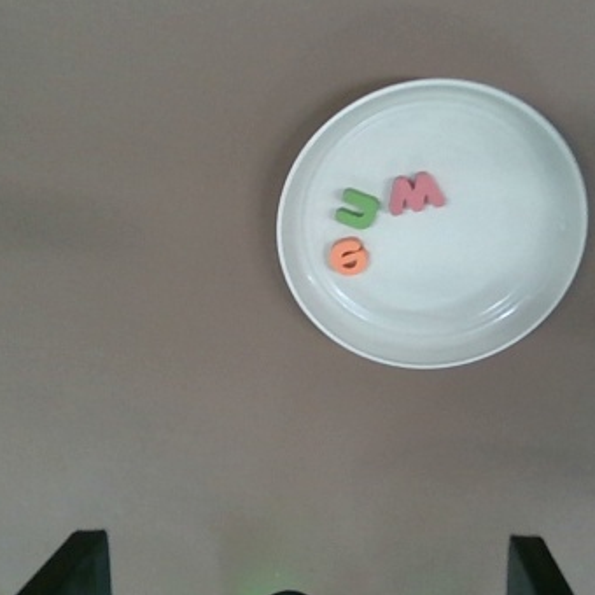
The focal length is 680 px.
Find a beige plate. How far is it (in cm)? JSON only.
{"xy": [496, 231], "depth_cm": 45.4}
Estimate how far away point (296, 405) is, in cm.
52.7
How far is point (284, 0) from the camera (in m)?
0.39
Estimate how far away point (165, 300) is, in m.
0.49
